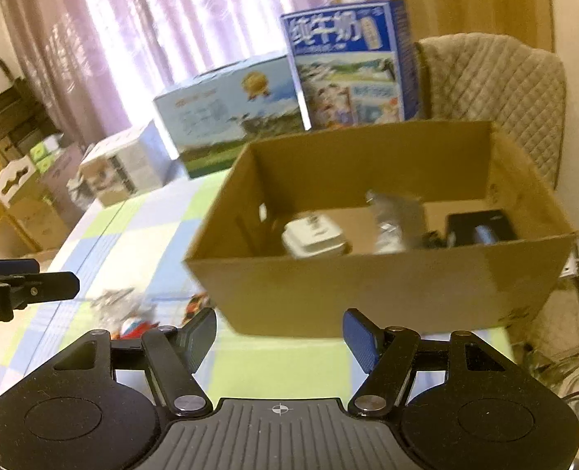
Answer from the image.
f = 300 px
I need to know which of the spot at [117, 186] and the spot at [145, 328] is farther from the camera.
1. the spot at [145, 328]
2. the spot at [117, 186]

2

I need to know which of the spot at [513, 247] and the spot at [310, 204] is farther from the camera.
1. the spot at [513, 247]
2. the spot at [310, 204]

2

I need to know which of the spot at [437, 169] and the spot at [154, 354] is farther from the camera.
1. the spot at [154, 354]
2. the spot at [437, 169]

2

